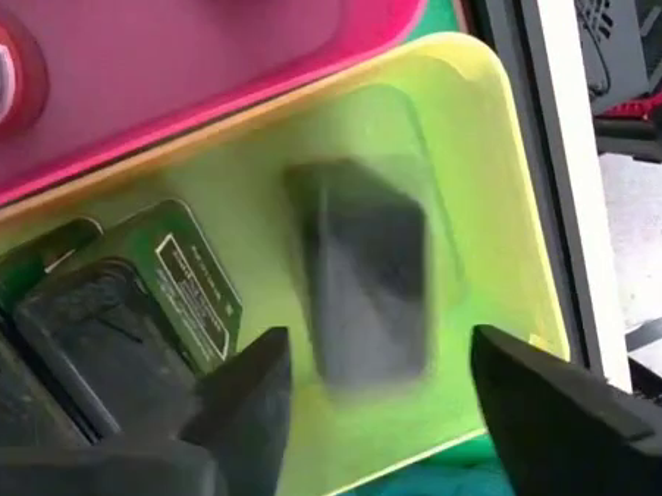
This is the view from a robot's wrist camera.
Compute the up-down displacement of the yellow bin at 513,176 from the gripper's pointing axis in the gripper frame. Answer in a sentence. The TCP, moving up or down in the tool frame to center on the yellow bin at 513,176, needs to go 3.0 centimetres up.
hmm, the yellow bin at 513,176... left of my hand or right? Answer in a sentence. The side of the gripper that the yellow bin at 513,176 is on is the right.
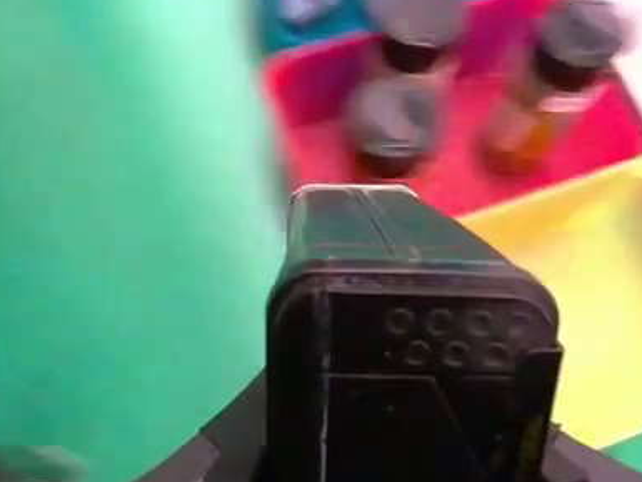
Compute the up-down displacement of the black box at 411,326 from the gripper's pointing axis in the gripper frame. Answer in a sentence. The TCP, moving up or down in the tool frame to center on the black box at 411,326, needs to go 3.1 centimetres up.
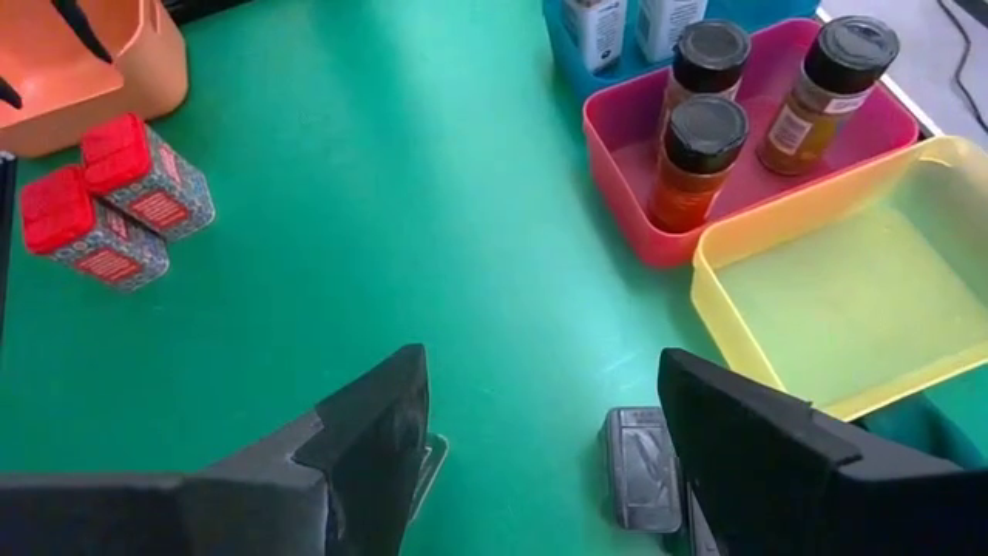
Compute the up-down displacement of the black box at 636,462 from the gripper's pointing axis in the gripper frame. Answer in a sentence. The TCP, moving up or down in the tool frame to center on the black box at 636,462, needs to go 11.1 centimetres down.
